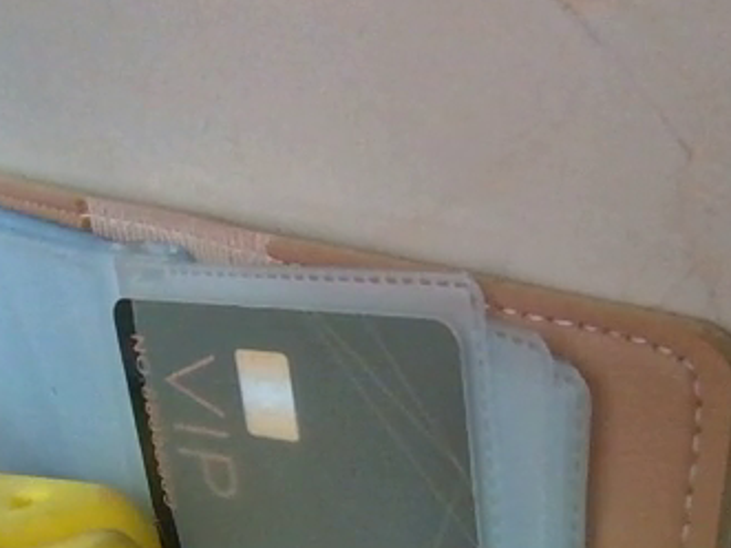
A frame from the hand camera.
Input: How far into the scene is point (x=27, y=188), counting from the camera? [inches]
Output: 5.9
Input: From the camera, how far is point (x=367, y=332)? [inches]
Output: 3.7
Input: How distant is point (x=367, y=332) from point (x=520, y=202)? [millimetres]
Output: 22
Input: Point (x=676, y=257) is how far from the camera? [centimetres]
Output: 7.2
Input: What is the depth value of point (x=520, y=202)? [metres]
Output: 0.083
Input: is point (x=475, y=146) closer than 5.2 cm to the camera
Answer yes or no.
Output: No
